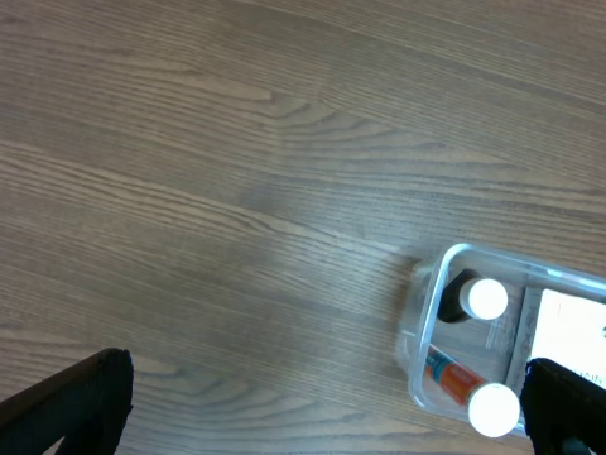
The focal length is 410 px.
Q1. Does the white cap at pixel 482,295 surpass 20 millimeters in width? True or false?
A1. True

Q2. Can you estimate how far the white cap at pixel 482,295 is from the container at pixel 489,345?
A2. About 144 millimeters

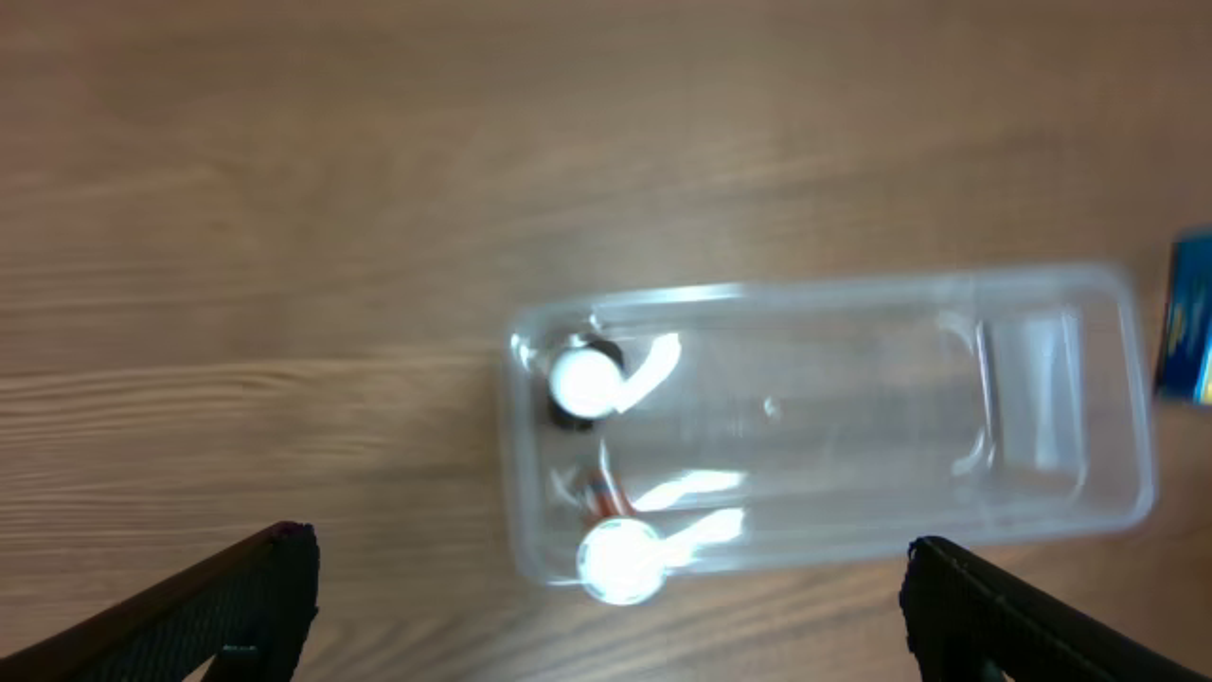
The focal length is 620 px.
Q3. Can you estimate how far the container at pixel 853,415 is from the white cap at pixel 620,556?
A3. About 223 millimeters

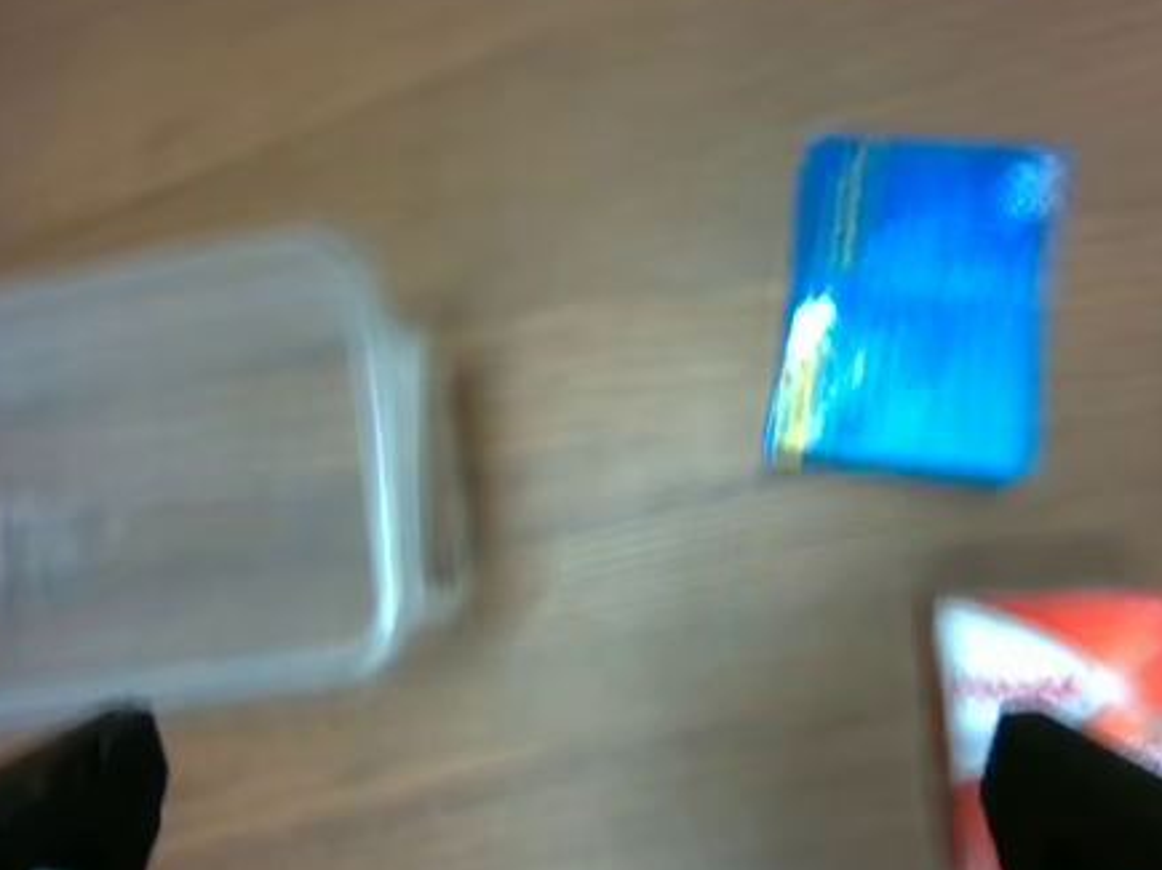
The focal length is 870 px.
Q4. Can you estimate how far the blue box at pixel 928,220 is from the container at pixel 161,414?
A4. About 309 millimeters

